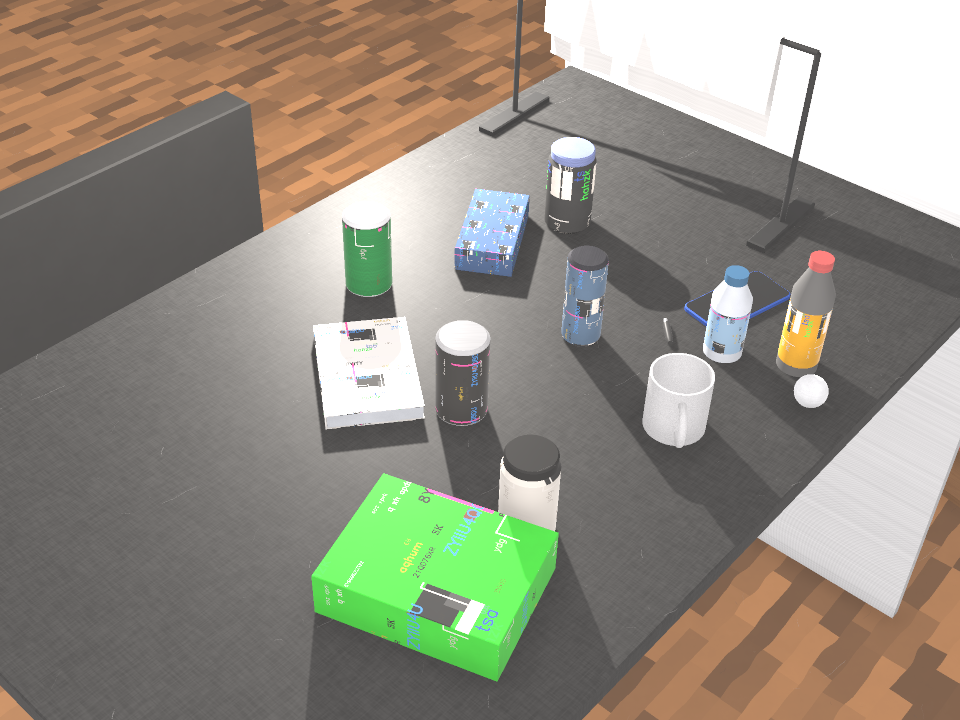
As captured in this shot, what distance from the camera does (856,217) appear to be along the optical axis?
1947mm

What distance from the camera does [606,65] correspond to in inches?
78.52

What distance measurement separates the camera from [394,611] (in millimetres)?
1280

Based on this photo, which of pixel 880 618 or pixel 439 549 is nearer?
pixel 439 549

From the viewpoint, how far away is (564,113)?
217.1 centimetres

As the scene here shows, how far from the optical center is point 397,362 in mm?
1624

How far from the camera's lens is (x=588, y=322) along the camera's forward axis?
1.660 metres

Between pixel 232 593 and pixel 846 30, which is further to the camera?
pixel 846 30

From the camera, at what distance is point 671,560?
4.624 feet

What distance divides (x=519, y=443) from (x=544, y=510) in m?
0.079

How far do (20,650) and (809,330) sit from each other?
1003 millimetres

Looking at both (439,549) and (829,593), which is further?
(829,593)

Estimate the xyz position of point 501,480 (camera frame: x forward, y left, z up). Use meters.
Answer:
(1.377, -0.024, -0.132)

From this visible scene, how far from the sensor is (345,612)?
1318 mm

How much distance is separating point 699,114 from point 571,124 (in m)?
0.223

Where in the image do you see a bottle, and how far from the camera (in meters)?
(807,317), 1.592 meters

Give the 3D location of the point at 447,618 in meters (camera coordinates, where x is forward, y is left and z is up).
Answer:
(1.265, 0.033, -0.260)

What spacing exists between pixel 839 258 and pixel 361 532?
90.0cm
